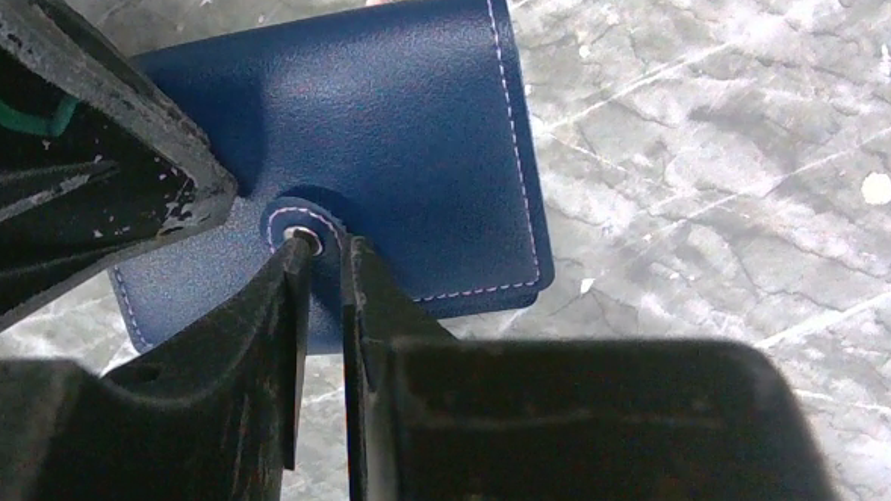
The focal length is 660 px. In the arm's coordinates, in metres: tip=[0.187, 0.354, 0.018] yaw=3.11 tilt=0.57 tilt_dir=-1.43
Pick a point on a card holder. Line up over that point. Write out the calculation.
Card holder: at (409, 150)
Going straight down, the gripper lands at: (327, 244)
Offset right in the picture: about 0.018 m
Offset up in the picture: about 0.023 m
Picture right, in the arm's axes = (cos(yaw), sin(yaw)) = (cos(3.11), sin(3.11)) = (-1.000, 0.032)
Picture up, in the arm's axes = (-sin(yaw), cos(yaw)) = (-0.032, -1.000)
Move = offset right * picture right + offset up * picture up = 0.018 * (-1.000, 0.032) + 0.023 * (-0.032, -1.000) = (-0.019, -0.022) m
Target = tip + move = (0.187, 0.354) + (-0.019, -0.022) = (0.168, 0.332) m
Length of the move = sqrt((-0.019)^2 + (-0.022)^2) = 0.029 m
Lined up before the move (within 0.02 m)? 0.029 >= 0.02, so no
